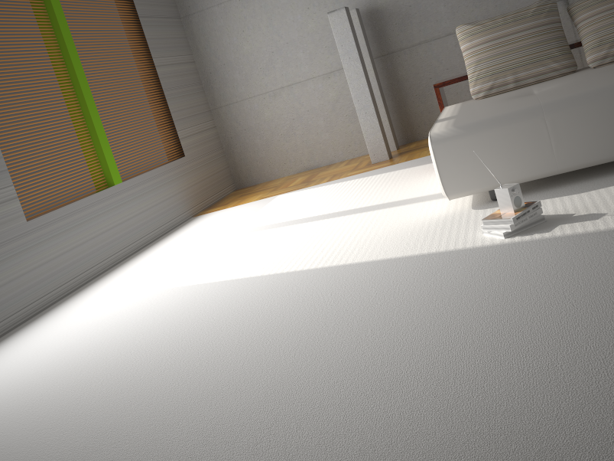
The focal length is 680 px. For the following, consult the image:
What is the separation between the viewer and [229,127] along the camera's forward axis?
8.65 meters

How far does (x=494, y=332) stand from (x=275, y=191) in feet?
17.6

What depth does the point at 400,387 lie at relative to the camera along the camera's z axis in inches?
88.1

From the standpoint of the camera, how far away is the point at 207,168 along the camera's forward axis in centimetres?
821

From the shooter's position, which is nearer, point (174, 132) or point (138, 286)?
point (138, 286)

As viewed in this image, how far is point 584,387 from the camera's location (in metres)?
1.91

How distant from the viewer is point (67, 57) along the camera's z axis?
240 inches

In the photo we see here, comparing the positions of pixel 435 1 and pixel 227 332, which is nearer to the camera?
pixel 227 332

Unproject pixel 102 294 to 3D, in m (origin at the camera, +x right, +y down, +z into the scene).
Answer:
(-1.52, 0.47, 5.07)

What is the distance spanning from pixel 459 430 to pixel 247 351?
1.28m

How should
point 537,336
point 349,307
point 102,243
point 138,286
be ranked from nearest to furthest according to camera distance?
point 537,336
point 349,307
point 138,286
point 102,243

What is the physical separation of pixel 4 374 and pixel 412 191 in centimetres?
308

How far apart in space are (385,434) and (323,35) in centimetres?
670

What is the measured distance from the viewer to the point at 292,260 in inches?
169

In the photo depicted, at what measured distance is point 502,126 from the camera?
3946 millimetres

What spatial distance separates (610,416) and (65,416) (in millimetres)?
2141

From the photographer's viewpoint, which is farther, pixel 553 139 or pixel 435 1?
pixel 435 1

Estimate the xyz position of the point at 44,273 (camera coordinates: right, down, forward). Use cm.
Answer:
(-201, 33, 523)

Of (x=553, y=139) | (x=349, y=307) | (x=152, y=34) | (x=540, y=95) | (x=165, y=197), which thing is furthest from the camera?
(x=152, y=34)

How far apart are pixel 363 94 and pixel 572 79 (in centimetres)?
285

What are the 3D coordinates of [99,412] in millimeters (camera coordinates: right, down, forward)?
(-847, 738, 2832)

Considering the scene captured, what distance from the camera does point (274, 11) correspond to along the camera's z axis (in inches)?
318

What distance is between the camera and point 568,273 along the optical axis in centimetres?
271
